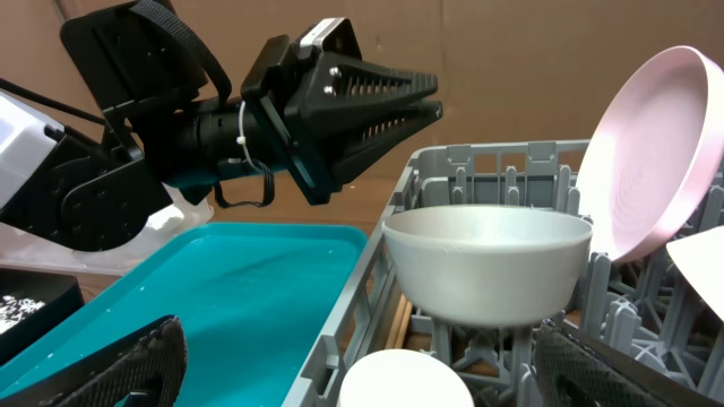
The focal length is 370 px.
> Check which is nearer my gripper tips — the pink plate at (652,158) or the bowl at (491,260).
The bowl is the nearer one.
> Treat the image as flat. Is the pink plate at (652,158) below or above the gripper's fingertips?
In the image, the pink plate at (652,158) is above the gripper's fingertips.
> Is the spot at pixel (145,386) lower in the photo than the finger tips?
Yes.
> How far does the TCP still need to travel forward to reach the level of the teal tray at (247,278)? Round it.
Still 12 inches.
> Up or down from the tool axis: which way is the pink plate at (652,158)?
Shift down.
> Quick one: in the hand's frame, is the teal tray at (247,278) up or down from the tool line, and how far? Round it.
You'd move 8 inches down.
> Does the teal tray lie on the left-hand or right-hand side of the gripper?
Confirmed: left.
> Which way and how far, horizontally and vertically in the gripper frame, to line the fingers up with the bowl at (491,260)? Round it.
It's 2 inches right and 1 inch down in the gripper's frame.
